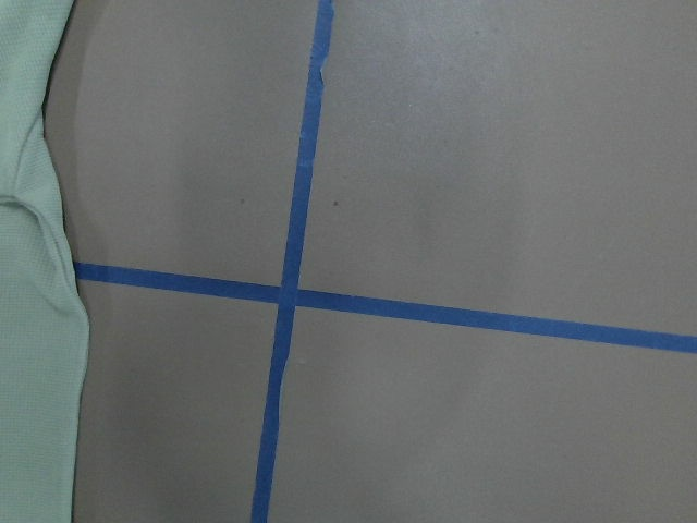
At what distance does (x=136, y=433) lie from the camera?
29.3cm

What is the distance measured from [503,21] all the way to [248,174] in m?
0.18

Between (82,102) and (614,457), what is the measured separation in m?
0.38

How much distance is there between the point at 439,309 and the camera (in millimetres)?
295

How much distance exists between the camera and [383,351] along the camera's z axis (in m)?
0.29

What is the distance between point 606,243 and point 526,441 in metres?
0.13

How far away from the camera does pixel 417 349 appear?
295 mm

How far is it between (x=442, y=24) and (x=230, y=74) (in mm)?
128

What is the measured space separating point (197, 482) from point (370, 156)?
8.47 inches

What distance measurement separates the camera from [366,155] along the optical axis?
0.30 m

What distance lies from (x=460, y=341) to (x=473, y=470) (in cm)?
7.6

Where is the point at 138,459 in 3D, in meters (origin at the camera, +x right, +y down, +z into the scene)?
(-0.123, 0.116, 0.293)

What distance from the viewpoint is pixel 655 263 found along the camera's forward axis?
29.7 centimetres

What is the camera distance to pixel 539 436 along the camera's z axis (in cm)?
29.5

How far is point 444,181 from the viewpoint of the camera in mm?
296

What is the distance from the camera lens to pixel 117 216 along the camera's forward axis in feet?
0.97

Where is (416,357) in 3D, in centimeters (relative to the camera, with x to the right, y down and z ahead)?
(3.9, 5.7, 29.5)

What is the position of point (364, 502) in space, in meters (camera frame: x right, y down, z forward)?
(0.008, 0.142, 0.294)
